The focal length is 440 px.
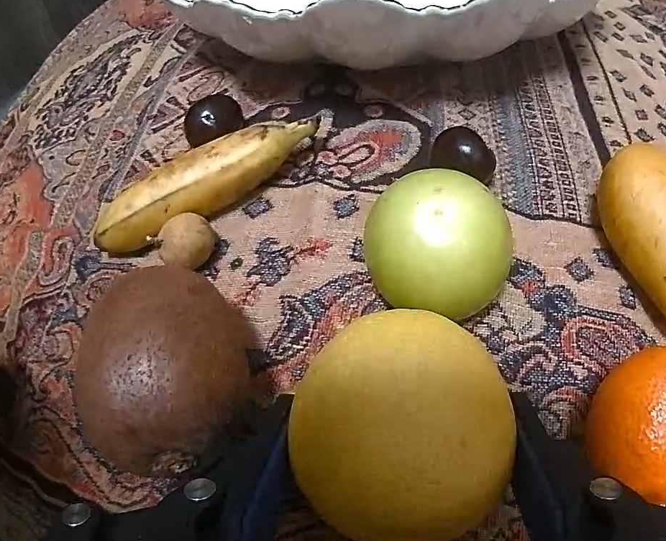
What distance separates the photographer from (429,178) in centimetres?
12.7

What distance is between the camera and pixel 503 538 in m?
0.107

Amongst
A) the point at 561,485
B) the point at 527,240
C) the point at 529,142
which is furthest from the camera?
the point at 529,142

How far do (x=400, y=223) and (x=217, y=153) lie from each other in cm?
8.7

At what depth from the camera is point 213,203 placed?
0.173 metres

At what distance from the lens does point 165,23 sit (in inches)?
11.40

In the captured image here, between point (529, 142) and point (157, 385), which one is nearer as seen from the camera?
point (157, 385)

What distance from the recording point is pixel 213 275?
0.171 m

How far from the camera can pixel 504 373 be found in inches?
5.30

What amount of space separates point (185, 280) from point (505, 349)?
0.104 metres

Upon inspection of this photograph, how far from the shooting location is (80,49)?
302 millimetres

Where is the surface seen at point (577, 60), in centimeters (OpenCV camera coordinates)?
(13.5, -12.3, 20.6)

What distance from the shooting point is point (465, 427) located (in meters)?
0.082

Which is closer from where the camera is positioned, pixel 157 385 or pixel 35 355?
pixel 157 385

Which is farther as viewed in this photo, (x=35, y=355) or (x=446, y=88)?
(x=446, y=88)

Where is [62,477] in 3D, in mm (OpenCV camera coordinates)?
(-109, 77, 136)

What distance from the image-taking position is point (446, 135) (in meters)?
0.163

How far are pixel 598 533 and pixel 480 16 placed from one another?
171mm

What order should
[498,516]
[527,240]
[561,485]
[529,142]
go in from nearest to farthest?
[561,485] → [498,516] → [527,240] → [529,142]

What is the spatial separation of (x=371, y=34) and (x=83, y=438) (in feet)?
0.631

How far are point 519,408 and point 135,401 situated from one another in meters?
0.096

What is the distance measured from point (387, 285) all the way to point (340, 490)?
6.6 cm

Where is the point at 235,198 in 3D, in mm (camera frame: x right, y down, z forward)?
(-41, -29, 179)
